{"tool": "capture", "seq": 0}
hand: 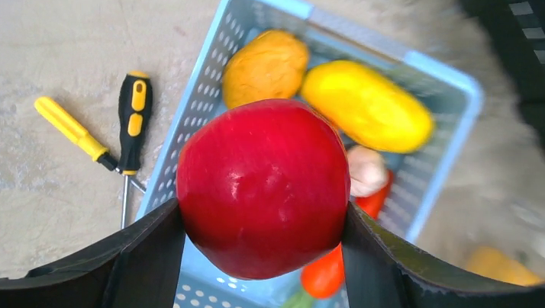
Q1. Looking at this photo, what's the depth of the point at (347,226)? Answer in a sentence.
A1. From where the picture was taken, the point at (347,226) is about 4.9 in away.

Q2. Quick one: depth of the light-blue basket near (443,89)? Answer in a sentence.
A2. Looking through the camera, the light-blue basket near (443,89) is about 10.2 in away.

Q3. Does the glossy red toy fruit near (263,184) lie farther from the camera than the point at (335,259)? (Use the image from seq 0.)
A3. Nope

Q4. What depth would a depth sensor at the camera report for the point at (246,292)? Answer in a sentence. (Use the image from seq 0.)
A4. From where the picture was taken, the point at (246,292) is about 14.1 in away.

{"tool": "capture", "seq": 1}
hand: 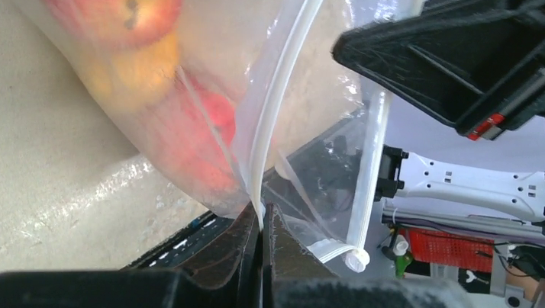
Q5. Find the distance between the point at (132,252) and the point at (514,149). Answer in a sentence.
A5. The distance of the point at (132,252) from the point at (514,149) is about 28.9 in.

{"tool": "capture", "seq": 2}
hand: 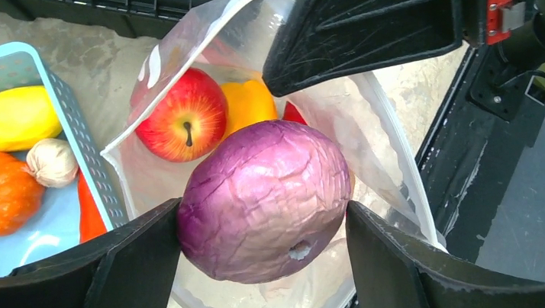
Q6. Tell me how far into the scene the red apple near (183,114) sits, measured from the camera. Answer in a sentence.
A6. The image puts the red apple near (183,114) at a depth of 9.5 in.

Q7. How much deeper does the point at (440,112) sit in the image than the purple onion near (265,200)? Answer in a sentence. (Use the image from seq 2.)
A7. The point at (440,112) is more remote from the camera than the purple onion near (265,200) by 12.5 in.

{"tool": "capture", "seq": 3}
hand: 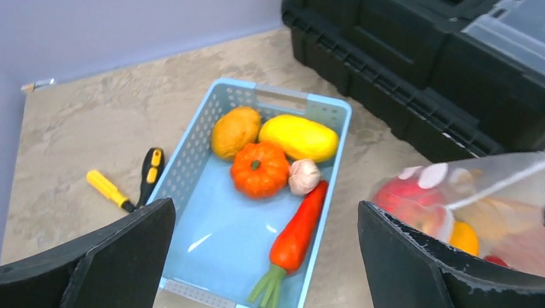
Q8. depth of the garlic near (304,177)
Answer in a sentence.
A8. From where the picture was taken, the garlic near (304,177) is about 17.6 in away.

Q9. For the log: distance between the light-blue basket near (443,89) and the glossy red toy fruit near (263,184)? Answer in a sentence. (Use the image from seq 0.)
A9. The estimated distance from the glossy red toy fruit near (263,184) to the light-blue basket near (443,89) is 8.4 in.

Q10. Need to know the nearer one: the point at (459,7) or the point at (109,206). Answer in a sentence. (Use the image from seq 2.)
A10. Weighing the point at (459,7) against the point at (109,206) for camera distance, the nearer is the point at (459,7).

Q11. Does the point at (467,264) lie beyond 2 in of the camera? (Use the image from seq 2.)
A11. Yep

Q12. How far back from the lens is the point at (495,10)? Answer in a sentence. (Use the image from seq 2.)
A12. The range from the camera to the point at (495,10) is 4.2 in.

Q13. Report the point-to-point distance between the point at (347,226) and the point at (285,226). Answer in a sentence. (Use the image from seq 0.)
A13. Measured point to point, the point at (347,226) and the point at (285,226) are 1.0 in apart.

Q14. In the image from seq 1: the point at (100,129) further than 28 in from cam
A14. Nope

